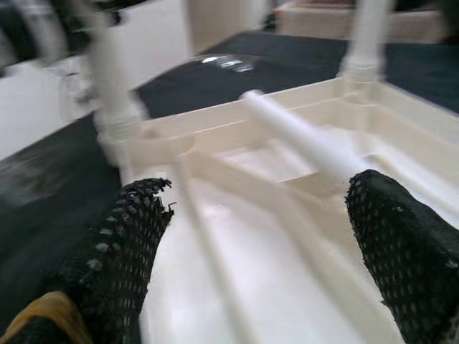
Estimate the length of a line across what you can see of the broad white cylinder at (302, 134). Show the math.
Physical span ≈ 2.3 cm
Endpoints: (293, 147), (310, 125)
Apparent span = √((310 − 293)² + (147 − 125)²) = 28 px
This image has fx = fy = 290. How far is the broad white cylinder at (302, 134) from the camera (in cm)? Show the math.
Depth = focal length × physical span ÷ apparent span = 290 × 2.3 ÷ 28 = 23.8 cm
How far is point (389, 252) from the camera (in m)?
0.07
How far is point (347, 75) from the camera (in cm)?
34.6
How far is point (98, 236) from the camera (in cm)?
6.6
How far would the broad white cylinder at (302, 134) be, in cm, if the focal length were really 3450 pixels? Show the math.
Depth = focal length × physical span ÷ apparent span = 3450 × 2.3 ÷ 28 = 283.4 cm
